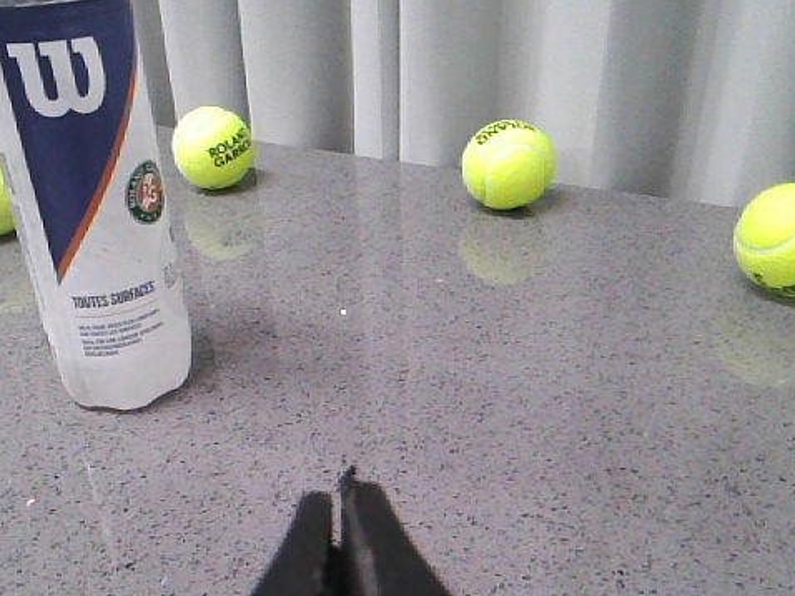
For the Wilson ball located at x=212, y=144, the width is three inches.
